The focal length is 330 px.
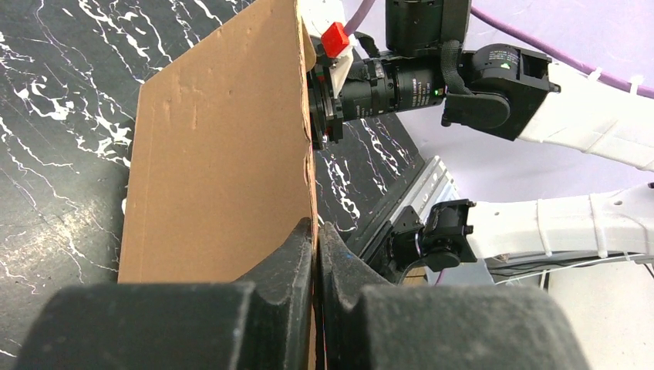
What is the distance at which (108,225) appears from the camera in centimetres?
31.2

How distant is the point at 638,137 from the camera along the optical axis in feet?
0.918

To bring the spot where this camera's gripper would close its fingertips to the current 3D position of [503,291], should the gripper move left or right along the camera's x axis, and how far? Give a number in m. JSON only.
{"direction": "right", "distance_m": 0.021}

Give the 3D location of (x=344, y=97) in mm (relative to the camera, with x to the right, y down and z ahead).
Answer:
(22, -85, 313)

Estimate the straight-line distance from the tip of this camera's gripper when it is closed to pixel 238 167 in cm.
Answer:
4.5

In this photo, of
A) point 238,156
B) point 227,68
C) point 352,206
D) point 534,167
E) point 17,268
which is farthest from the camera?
point 534,167

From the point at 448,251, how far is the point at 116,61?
467 millimetres

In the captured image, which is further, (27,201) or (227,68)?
(27,201)

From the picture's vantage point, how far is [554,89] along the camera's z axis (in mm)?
273

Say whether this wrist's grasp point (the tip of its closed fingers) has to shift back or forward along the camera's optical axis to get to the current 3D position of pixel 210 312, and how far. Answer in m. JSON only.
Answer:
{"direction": "back", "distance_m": 0.116}

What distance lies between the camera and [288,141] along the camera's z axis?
0.137 meters

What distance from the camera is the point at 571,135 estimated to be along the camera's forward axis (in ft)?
0.962

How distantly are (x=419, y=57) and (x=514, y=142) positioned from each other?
45.8 cm

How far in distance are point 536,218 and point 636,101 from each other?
0.540ft

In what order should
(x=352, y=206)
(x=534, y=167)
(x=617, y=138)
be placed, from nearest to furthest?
(x=617, y=138) < (x=352, y=206) < (x=534, y=167)

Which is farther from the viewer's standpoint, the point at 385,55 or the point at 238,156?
the point at 385,55

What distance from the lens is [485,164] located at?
27.84 inches

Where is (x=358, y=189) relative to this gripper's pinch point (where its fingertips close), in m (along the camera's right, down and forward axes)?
(0.065, -0.016, 0.409)

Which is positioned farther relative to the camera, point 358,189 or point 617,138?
point 358,189

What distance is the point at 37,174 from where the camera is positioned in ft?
0.950

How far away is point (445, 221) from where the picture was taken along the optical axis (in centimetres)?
46.3

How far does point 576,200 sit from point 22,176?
56.2 cm

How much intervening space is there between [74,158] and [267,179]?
27.1 centimetres

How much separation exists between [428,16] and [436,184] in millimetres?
506

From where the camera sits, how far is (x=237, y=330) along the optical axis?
35mm

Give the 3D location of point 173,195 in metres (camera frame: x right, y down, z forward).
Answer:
(-0.082, 0.004, 0.184)

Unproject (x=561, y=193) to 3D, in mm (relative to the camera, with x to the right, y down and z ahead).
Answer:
(477, 10, 653)
